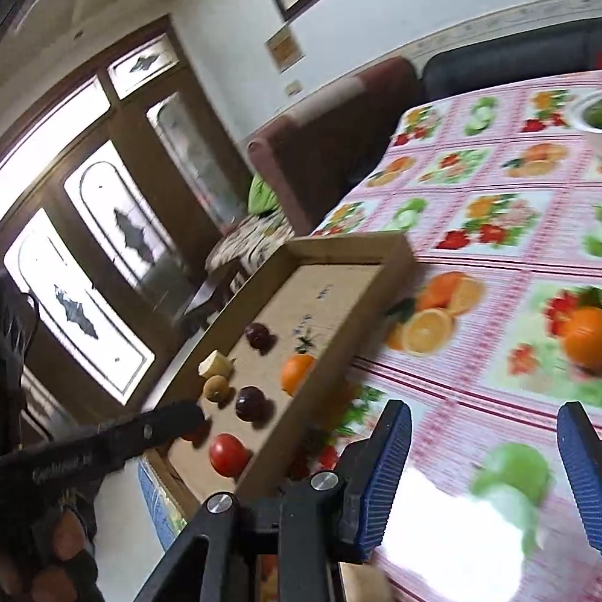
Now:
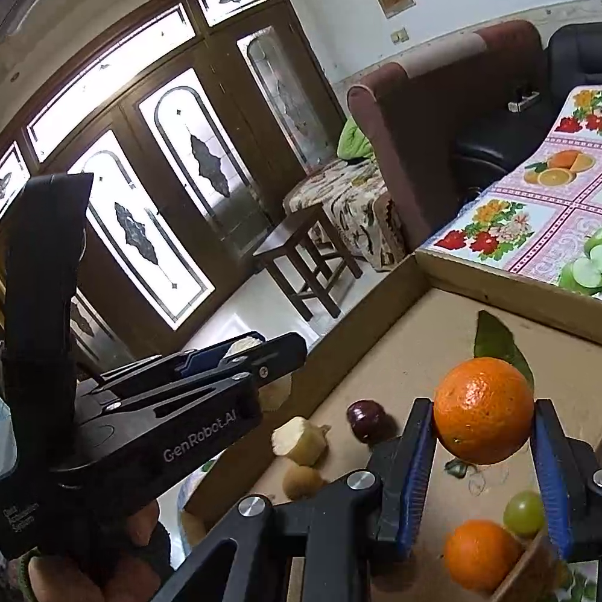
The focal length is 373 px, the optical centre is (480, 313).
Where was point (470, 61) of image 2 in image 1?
[351, 103]
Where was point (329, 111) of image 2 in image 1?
[236, 170]
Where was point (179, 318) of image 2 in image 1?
[126, 391]
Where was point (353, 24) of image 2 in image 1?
[250, 82]
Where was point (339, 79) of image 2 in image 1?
[243, 138]
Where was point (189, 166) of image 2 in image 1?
[116, 239]
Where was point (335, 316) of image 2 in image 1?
hidden
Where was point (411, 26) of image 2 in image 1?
[302, 78]
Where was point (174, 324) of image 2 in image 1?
[122, 398]
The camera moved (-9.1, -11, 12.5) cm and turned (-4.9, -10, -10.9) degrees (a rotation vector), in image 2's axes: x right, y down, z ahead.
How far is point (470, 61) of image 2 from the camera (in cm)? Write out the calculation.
In image 1: (351, 103)
Lens distortion: too large to triangulate
Depth ≈ 122.2 cm
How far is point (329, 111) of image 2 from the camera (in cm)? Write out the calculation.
In image 1: (236, 170)
Lens distortion: too large to triangulate
Depth ≈ 273.0 cm
